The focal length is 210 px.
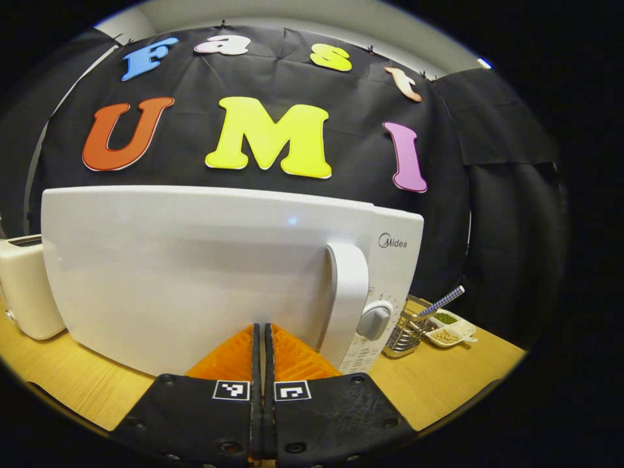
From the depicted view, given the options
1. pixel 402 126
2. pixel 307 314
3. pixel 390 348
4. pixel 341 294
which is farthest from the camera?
pixel 402 126

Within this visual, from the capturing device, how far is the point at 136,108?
34.0cm

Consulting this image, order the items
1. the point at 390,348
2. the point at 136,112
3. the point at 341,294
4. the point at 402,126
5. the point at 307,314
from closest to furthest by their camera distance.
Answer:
the point at 341,294, the point at 307,314, the point at 390,348, the point at 136,112, the point at 402,126

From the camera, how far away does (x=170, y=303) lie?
11.5 cm

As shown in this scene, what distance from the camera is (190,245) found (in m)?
0.114

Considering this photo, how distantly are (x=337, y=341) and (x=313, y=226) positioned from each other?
0.089m

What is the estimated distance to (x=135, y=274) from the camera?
105mm

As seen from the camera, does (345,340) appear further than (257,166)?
No

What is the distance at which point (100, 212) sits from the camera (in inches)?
3.54

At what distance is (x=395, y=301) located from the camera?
175 mm

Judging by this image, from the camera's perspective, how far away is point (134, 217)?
3.93 inches

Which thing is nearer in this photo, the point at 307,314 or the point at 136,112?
the point at 307,314

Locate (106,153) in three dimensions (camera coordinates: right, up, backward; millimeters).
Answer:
(-555, 272, -320)

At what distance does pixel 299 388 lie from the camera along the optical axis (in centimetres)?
6.2

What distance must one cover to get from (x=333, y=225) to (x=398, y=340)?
0.270m

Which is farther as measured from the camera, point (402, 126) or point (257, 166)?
point (402, 126)

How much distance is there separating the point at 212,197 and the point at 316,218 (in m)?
0.067

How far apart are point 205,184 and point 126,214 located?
15.49 inches

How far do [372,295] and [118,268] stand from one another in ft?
0.668

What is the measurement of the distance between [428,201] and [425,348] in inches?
21.31

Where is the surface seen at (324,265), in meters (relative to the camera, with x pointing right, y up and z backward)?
(0.009, -0.024, -0.140)

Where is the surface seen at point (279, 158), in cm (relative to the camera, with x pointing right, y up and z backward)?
(-7.7, 22.6, -50.7)

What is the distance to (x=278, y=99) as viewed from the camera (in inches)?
19.86
